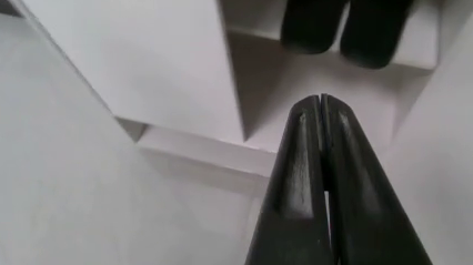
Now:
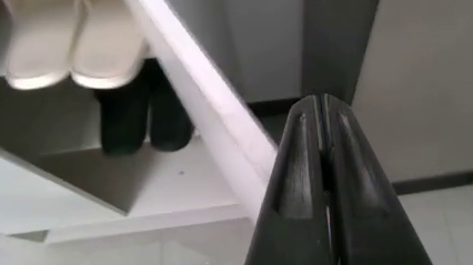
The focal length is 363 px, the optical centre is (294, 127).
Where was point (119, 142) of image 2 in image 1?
[299, 36]
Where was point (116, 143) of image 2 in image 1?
[298, 36]
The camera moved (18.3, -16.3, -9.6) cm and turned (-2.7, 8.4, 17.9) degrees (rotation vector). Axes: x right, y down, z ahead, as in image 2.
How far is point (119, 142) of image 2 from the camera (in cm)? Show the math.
In image 1: (299, 36)
Lens distortion: small
With the camera's turn undone = (299, 36) rotated by (2.7, -8.4, -17.9) degrees = (214, 28)
Disparity in y = 28 − 142 = -114 px
Pixels from centre = 28 − 127 = -99 px
Depth = (focal length × move down − pixels from centre × move ahead) ÷ disparity = (363 × (-16.3) − (-99) × (-9.6)) ÷ (-114) = (-5916.9 − 950.4) ÷ (-114) = -6867.3 ÷ (-114) = 60.2 cm
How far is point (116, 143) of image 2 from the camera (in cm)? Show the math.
In image 1: (298, 36)
Lens distortion: small
With the camera's turn undone = (298, 36) rotated by (2.7, -8.4, -17.9) degrees = (213, 28)
Disparity in y = 28 − 143 = -115 px
Pixels from centre = 28 − 127 = -99 px
Depth = (focal length × move down − pixels from centre × move ahead) ÷ disparity = (363 × (-16.3) − (-99) × (-9.6)) ÷ (-115) = (-5916.9 − 950.4) ÷ (-115) = -6867.3 ÷ (-115) = 59.7 cm
